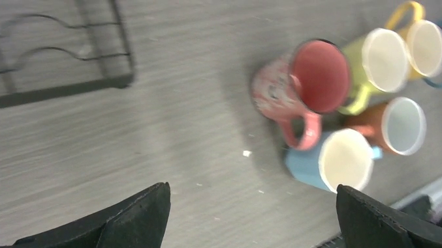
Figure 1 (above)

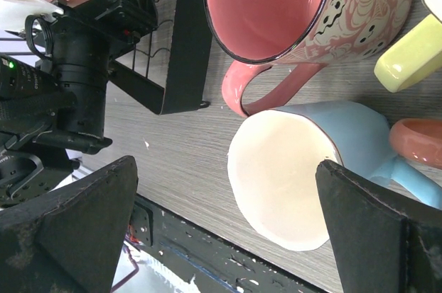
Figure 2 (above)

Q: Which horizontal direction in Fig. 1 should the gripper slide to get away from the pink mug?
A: left
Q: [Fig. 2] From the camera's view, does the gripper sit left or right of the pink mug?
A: left
